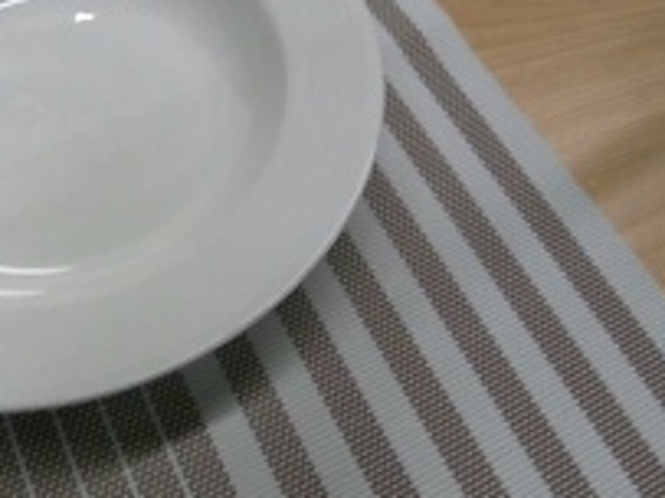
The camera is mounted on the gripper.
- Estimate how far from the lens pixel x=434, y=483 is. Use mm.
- around 204 mm
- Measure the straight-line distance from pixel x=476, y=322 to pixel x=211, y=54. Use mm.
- around 129 mm
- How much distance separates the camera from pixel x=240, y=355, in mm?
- around 214 mm
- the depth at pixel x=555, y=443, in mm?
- around 213 mm
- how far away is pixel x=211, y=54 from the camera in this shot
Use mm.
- around 249 mm
